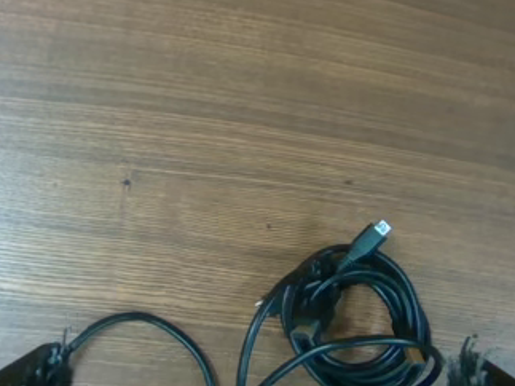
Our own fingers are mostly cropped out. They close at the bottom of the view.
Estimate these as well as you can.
how far left or right do the fingers have to go to be in line with the tight coil at column 357, row 322

right: 6.7 centimetres

How far must I push the gripper forward so the fingertips line up with the tight coil at column 357, row 322?

22.9 centimetres

